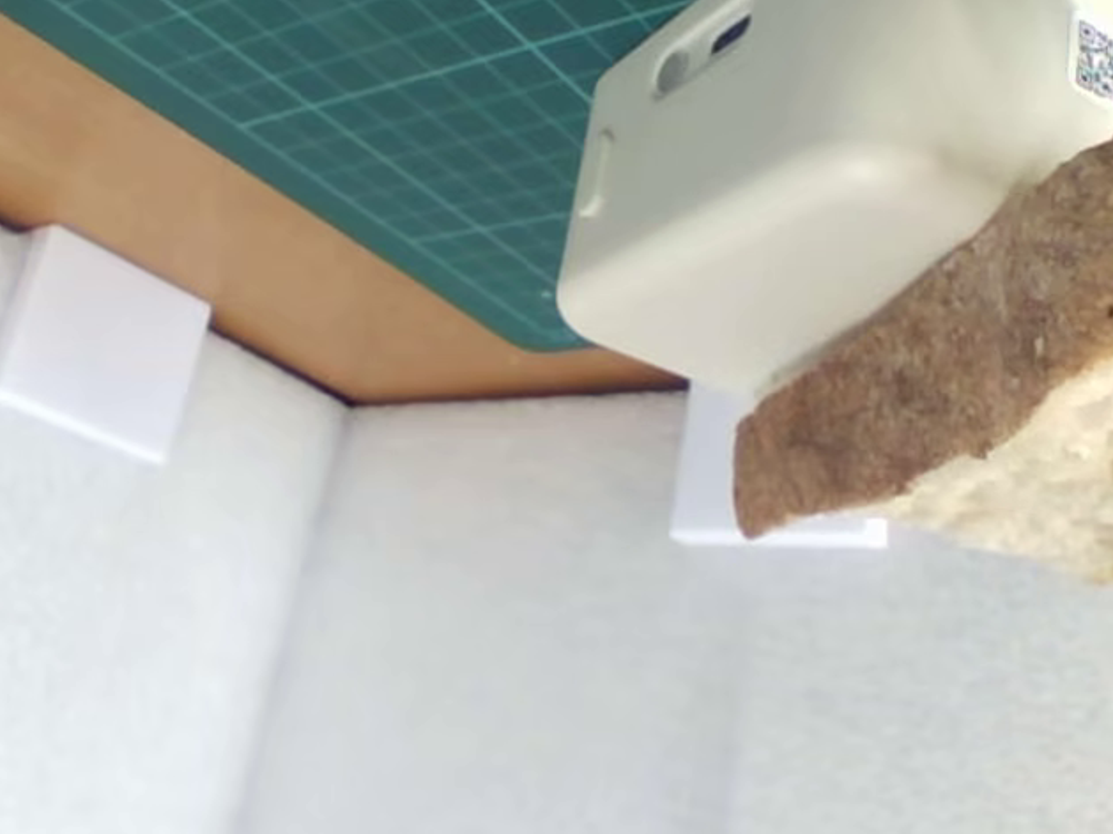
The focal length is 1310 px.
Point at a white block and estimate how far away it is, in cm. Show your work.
Location: (98, 332)
Opposite edges: (9, 307), (191, 380)
Size in the image = √((191 − 9)² + (380 − 307)²) = 196 px
Real size ≈ 7.7 cm
Distance from the camera = focal length × real size ÷ size in the image = 1310 × 7.7 ÷ 196 = 51.5 cm
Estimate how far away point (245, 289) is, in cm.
50.1
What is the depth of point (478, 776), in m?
0.483
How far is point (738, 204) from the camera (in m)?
0.239
